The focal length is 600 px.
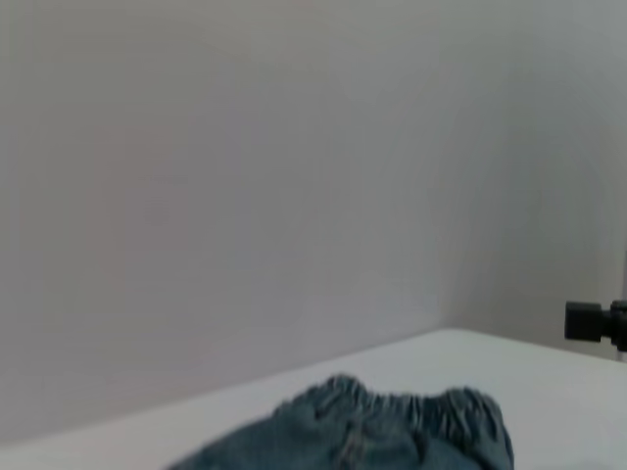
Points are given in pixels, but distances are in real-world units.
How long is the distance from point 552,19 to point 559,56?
5.5 centimetres

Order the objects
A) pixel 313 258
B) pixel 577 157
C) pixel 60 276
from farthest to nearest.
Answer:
1. pixel 577 157
2. pixel 313 258
3. pixel 60 276

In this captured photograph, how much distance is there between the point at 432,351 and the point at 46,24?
1.671ft

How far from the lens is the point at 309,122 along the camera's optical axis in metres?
0.599

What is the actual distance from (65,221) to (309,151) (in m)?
0.253

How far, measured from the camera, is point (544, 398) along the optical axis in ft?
1.786

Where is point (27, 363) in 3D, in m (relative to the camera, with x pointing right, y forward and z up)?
(-0.199, 0.430, -0.091)

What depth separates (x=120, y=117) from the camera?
46.7 cm

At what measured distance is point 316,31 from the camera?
0.594 meters

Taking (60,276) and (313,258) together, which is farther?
(313,258)

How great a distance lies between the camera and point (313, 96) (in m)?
0.600

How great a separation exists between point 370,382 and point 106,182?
1.010 feet

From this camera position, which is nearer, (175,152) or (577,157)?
(175,152)

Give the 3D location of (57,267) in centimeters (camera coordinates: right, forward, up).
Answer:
(-18.2, 43.9, -2.2)

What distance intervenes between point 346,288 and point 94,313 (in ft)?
0.938

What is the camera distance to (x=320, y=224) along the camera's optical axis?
62.4 centimetres

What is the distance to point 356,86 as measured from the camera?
0.640 meters

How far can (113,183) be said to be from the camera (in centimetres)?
46.6

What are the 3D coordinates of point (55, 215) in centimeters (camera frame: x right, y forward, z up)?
(-18.3, 43.6, 1.5)

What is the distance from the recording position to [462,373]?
0.611m

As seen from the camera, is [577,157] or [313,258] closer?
[313,258]

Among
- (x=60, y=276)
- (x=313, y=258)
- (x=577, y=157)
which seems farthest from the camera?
(x=577, y=157)

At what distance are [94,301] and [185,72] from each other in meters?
0.201
